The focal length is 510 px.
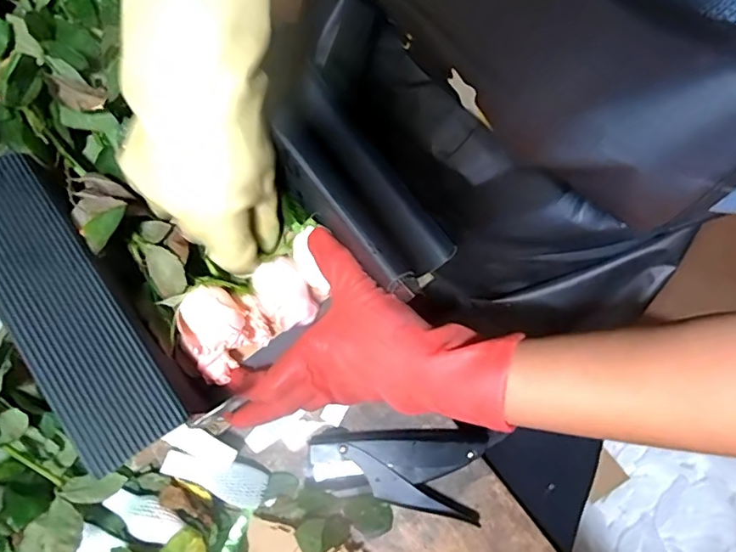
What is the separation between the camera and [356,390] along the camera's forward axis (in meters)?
0.350

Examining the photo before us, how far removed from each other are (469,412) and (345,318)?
0.097 metres

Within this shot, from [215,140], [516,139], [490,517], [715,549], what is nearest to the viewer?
[516,139]

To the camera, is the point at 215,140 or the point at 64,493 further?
the point at 64,493

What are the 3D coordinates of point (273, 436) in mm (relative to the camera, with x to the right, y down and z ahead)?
(-83, 141, 446)

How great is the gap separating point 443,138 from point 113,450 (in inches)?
10.43

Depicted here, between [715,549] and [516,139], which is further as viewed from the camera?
[715,549]

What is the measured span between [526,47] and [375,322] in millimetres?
182

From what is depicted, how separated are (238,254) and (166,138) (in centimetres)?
8.5

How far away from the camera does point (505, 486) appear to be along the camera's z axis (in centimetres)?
46.2

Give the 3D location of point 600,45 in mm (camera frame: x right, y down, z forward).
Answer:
(83, -83, 191)

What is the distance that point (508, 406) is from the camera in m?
0.301

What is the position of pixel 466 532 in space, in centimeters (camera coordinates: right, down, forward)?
(8.3, 21.8, 44.5)

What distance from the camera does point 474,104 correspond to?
0.235 meters

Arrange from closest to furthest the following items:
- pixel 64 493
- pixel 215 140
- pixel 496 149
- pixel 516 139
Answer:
pixel 516 139, pixel 215 140, pixel 496 149, pixel 64 493

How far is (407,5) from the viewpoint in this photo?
0.772 ft

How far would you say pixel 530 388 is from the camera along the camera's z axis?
0.296 metres

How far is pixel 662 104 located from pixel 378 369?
0.206m

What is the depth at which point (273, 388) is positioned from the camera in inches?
13.68

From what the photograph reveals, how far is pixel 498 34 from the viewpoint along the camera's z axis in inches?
8.29

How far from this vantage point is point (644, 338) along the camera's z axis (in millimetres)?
307

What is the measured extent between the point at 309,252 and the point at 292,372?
86mm

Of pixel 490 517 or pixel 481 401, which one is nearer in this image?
pixel 481 401
